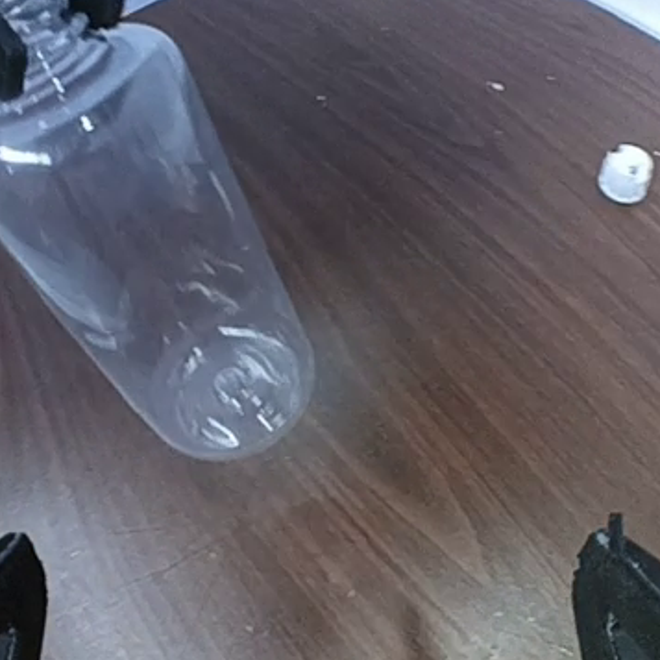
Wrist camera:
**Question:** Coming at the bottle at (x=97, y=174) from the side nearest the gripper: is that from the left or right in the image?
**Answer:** right

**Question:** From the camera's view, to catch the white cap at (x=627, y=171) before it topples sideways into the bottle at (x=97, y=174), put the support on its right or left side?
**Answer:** left

